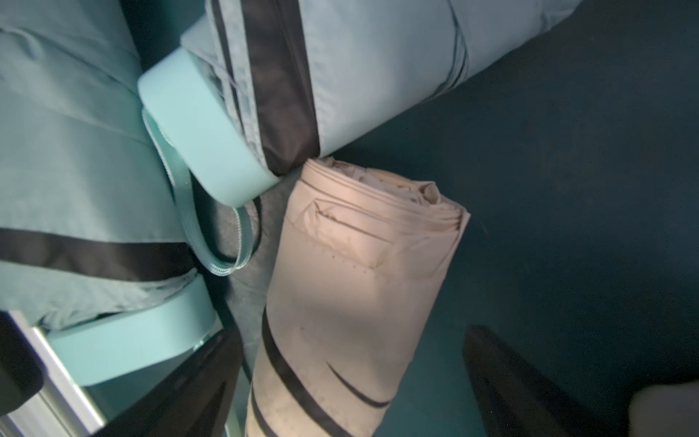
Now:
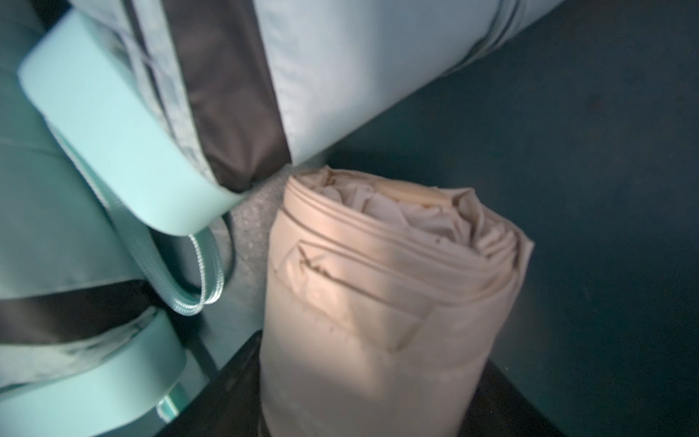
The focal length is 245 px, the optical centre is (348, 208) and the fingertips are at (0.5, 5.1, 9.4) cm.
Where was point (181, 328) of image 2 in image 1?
[212, 292]
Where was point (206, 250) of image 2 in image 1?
[243, 222]
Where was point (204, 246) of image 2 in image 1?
[242, 219]
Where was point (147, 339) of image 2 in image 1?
[192, 291]
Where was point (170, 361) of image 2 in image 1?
[206, 313]
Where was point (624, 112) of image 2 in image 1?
[546, 134]
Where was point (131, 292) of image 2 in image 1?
[183, 252]
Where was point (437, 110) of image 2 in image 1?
[416, 128]
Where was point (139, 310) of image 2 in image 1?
[188, 268]
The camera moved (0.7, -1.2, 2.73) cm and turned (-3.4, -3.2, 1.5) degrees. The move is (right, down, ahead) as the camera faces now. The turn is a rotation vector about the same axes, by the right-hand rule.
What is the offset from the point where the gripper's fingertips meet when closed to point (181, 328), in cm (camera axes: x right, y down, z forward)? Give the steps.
In image 1: (212, 292)
Lens distortion: small
With the camera's turn undone = (212, 292) rotated by (3.4, 3.2, -1.5) degrees = (234, 277)
Shift in x = 234 - 181 = 53 px
Pixels from centre = 234 - 348 = -114 px
Depth = (focal length * move right - pixels from centre * move ahead) / shift = (245 * 0.7 - (-114) * 2.73) / 53 = (171.5 - (-311.22)) / 53 = 482.72 / 53 = 9.1 cm
Right of the camera ~ -6.2 cm
Down from the camera ~ 4.2 cm
From the fingertips = (right, down, depth) - fingertips = (-6.2, 4.2, 9.1) - (0.5, 5.1, 9.4) = (-6.7, -0.9, -0.3) cm
If I closed now, would that point be between the fingertips? no
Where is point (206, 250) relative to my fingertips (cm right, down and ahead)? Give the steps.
In image 1: (243, 222)
Lens distortion: small
With the camera's turn undone = (243, 222) rotated by (3.4, 3.2, -1.5) degrees = (259, 210)
Shift in x = 259 - 206 = 53 px
Pixels from centre = 259 - 348 = -89 px
Depth = (focal length * move right - pixels from centre * move ahead) / shift = (245 * 0.7 - (-89) * 2.73) / 53 = (171.5 - (-242.97)) / 53 = 414.47 / 53 = 7.8 cm
Right of the camera = (x - centre x) * depth / focal length = (206 - 348) * 7.8 / 245 = -4.5 cm
Down from the camera = (y - centre y) * depth / focal length = (250 - 208) * 7.8 / 245 = 1.3 cm
From the fingertips = (right, down, depth) - fingertips = (-4.5, 1.3, 7.8) - (0.5, 5.1, 9.4) = (-5.0, -3.8, -1.6) cm
If I closed now, would that point be between the fingertips? no
